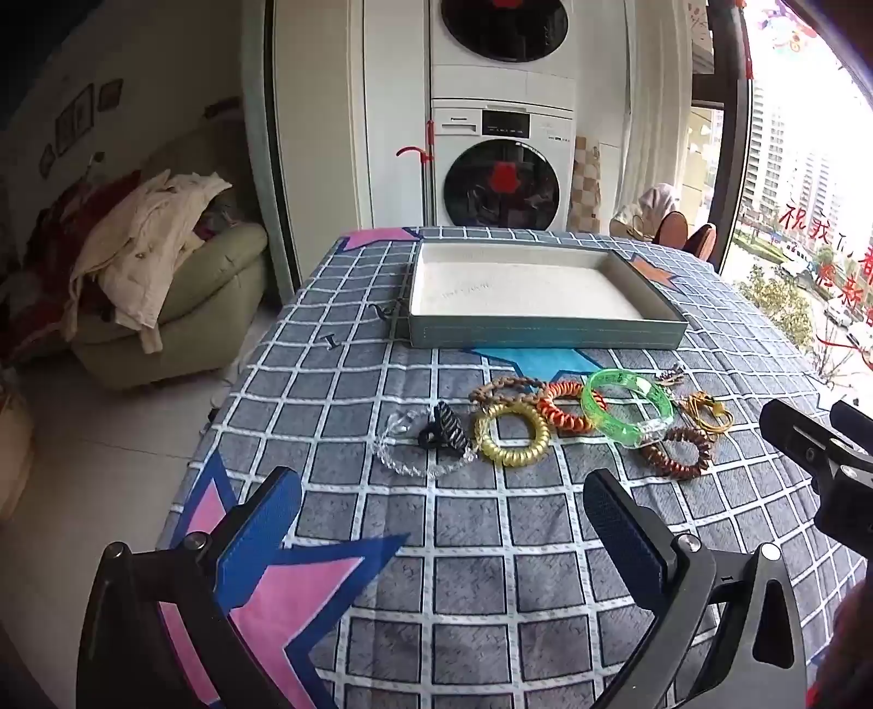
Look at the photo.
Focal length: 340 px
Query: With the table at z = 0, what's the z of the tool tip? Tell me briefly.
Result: The fingertips are 0.071 m off the table.
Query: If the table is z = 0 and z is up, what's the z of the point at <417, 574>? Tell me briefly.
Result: Relative to the table, the height of the point at <417, 574> is 0.000 m.
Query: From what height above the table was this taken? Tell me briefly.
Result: The lens's height over the table is 0.183 m.
